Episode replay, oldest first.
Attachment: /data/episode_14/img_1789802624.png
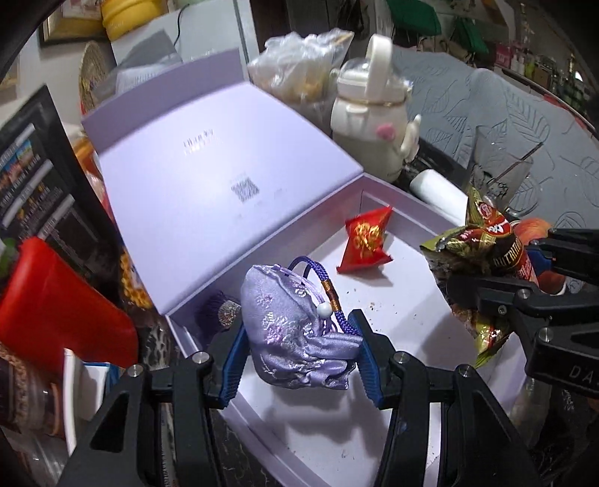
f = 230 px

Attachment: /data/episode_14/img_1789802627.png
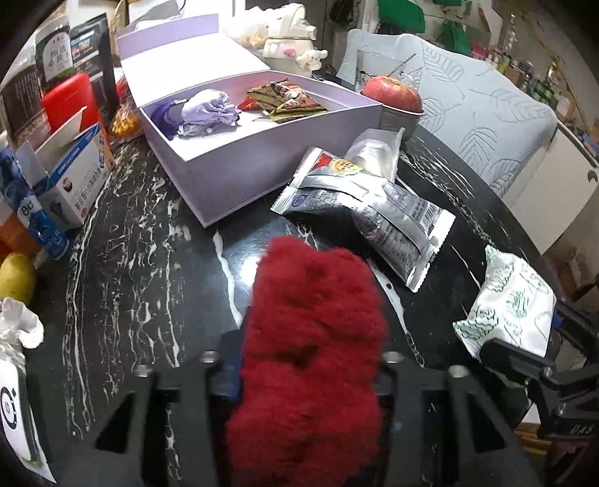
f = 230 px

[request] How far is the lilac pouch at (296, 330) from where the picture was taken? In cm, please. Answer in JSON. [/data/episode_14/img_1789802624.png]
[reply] {"answer_cm": 8.7}
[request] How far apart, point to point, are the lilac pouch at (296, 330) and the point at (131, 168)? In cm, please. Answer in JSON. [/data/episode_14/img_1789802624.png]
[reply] {"answer_cm": 22.3}
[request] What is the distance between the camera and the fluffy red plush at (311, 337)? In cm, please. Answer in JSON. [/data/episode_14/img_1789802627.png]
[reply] {"answer_cm": 6.3}
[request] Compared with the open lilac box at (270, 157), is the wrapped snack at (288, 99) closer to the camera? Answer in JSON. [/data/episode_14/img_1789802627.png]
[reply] {"answer": false}
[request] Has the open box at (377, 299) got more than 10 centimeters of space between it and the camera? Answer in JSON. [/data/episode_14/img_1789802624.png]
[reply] {"answer": true}
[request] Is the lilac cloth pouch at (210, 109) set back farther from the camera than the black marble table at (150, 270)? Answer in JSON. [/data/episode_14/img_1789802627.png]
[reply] {"answer": true}
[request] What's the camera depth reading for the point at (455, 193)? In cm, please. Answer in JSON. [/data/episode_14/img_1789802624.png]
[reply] {"answer_cm": 22.5}
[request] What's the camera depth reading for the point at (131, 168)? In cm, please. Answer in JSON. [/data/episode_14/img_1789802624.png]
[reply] {"answer_cm": 17.6}
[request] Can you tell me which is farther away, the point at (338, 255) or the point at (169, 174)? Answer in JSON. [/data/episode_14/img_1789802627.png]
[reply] {"answer": "point at (169, 174)"}
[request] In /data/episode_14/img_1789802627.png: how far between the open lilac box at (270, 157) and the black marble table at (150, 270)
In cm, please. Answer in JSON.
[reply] {"answer_cm": 12.1}
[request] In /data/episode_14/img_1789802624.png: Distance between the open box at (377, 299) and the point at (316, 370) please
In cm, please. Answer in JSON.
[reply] {"answer_cm": 12.6}
